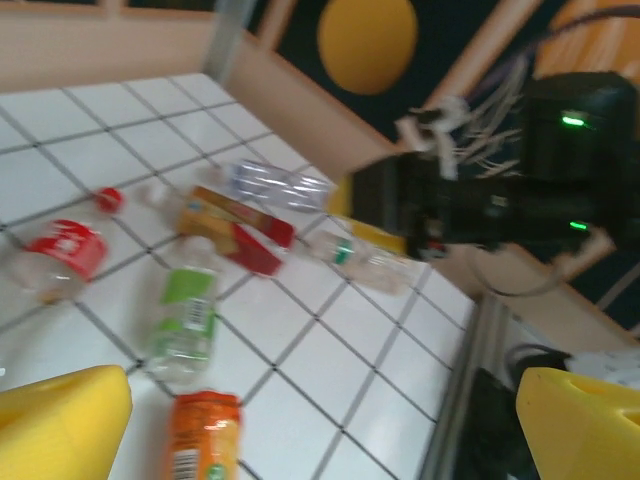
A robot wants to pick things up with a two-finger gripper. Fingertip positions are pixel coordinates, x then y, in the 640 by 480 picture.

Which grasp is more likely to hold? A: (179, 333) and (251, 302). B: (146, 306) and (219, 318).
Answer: B

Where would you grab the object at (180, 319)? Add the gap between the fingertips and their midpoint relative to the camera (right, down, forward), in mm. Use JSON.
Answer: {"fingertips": [[144, 311], [219, 326]], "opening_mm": 75, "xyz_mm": [-135, 77, 396]}

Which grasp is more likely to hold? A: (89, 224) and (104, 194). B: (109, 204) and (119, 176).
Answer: A

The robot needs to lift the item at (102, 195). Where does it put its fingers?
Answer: [[73, 197], [139, 224]]

